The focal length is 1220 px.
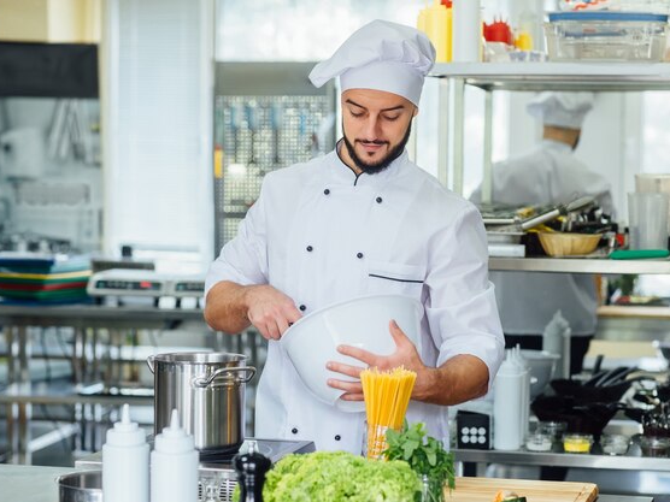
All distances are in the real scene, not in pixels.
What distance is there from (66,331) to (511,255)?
5.29 metres

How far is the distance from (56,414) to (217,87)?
7.60ft

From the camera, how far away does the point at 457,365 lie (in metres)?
2.44

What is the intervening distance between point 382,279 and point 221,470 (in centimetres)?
77

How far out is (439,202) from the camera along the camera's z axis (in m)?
2.69

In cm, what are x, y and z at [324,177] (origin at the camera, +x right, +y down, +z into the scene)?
(-2, -17, 274)

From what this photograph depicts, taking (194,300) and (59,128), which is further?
(59,128)

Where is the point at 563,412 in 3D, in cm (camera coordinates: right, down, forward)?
(66, 46, 350)

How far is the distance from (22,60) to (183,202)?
1421mm

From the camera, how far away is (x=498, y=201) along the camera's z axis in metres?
4.98

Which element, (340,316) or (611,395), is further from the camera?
(611,395)

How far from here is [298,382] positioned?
8.70 feet

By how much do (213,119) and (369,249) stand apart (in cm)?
428

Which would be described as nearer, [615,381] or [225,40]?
[615,381]

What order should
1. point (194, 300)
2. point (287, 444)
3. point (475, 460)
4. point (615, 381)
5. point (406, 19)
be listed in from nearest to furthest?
point (287, 444) < point (475, 460) < point (615, 381) < point (194, 300) < point (406, 19)

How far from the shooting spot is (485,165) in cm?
414

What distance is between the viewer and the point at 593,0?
3.36m

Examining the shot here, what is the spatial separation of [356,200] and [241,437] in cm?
76

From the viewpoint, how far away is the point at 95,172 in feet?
26.3

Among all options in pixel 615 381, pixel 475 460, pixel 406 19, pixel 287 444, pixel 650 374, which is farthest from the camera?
pixel 406 19

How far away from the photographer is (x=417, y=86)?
8.63 feet

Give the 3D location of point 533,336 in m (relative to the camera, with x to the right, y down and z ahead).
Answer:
(0.81, 0.35, 4.99)

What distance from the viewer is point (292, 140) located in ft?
22.0
